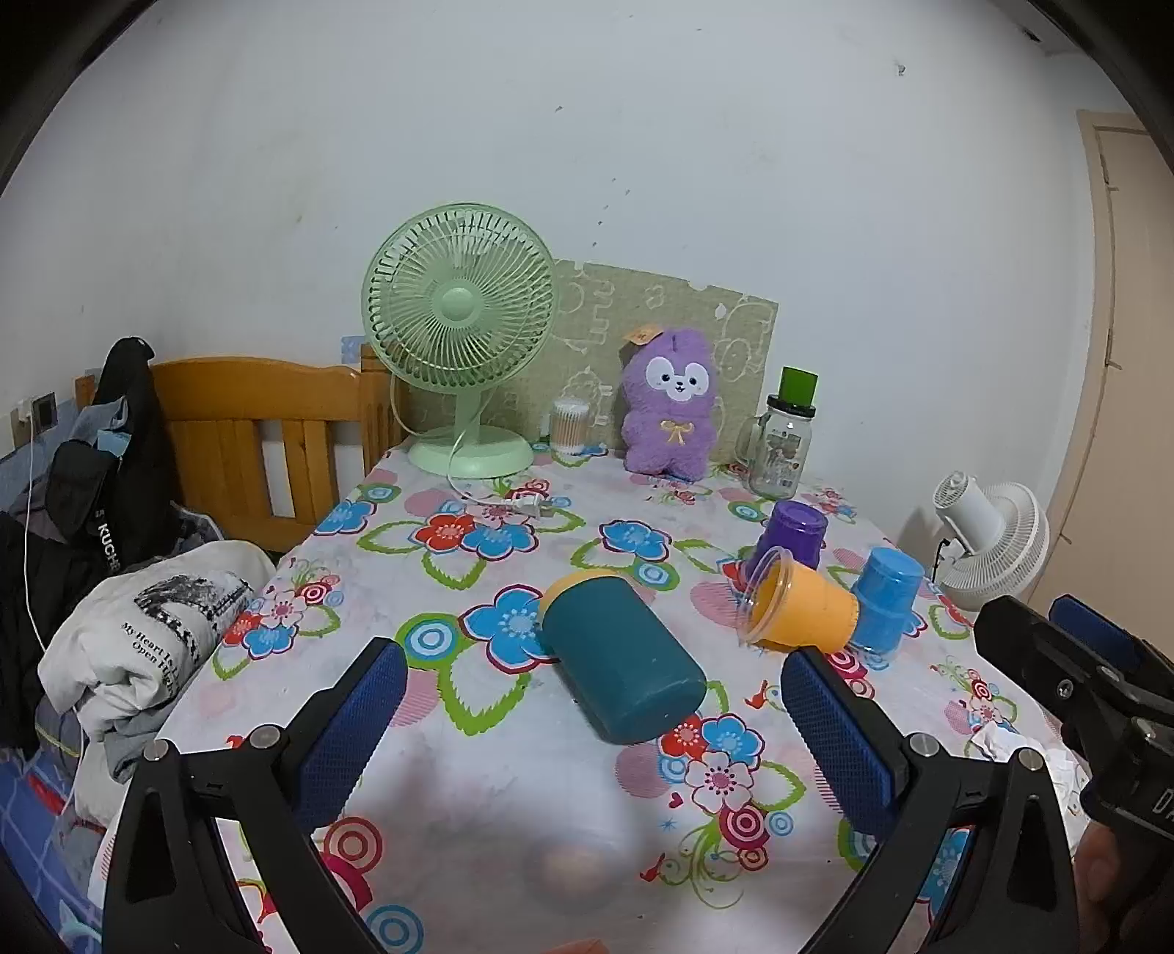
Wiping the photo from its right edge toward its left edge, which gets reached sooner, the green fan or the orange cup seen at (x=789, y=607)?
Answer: the orange cup
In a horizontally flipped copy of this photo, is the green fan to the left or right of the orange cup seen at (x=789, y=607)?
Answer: right
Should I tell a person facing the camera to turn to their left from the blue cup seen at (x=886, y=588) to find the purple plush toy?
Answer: no
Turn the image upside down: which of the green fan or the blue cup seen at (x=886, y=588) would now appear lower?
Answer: the green fan
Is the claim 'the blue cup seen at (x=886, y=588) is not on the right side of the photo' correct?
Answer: no
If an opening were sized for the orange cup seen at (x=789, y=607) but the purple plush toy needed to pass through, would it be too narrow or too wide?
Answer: too narrow
